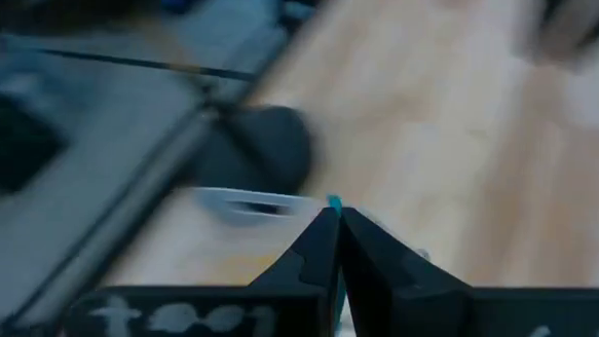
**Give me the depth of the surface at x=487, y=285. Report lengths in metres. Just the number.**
0.24

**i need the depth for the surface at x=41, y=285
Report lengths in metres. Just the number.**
1.68

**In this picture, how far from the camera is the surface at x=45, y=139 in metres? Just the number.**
2.33

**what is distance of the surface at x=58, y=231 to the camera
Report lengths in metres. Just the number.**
1.89

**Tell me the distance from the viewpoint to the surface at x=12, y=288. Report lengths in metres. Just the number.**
1.74

